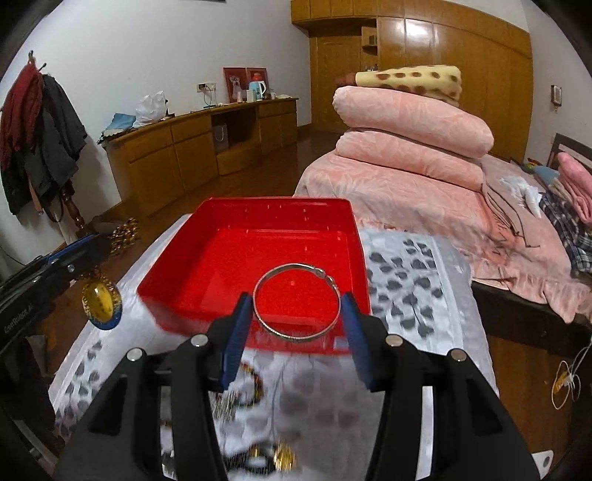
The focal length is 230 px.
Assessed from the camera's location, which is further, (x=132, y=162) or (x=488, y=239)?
(x=132, y=162)

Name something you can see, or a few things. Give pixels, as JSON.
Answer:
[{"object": "silver bangle", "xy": [296, 302]}]

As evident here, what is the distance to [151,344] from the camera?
8.64 inches

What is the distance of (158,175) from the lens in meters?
1.316

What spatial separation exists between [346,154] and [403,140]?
0.240 meters

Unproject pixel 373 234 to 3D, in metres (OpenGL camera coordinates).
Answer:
(0.134, 0.015, -0.383)

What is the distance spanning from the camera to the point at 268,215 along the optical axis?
15.04 inches

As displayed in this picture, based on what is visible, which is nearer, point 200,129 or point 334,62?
point 200,129

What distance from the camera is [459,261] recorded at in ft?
1.043

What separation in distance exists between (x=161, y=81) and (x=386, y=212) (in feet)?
6.771

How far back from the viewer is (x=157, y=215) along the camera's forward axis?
4.604 ft

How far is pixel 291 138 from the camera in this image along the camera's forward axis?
259.2cm

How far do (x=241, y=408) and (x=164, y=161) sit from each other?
1.617 metres

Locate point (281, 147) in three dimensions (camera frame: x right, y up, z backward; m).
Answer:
(-0.182, 1.108, -2.484)

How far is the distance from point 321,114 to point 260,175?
240.0 cm

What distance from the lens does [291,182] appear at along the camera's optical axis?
176.8 centimetres

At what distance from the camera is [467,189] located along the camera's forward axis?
0.670 m

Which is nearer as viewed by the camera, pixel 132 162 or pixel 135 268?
pixel 135 268
